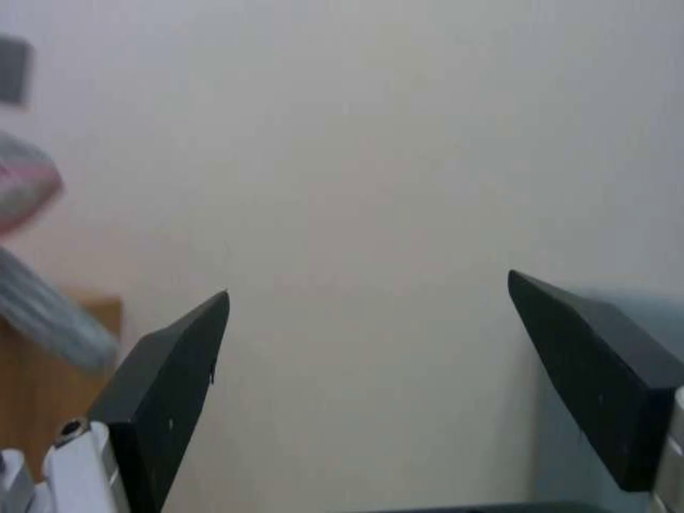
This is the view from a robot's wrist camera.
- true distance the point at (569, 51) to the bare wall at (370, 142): 475 mm
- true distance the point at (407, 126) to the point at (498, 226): 248 mm
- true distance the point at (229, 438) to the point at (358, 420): 248 mm
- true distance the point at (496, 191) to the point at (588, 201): 213 mm
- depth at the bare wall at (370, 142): 706 mm
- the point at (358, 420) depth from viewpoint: 688 mm
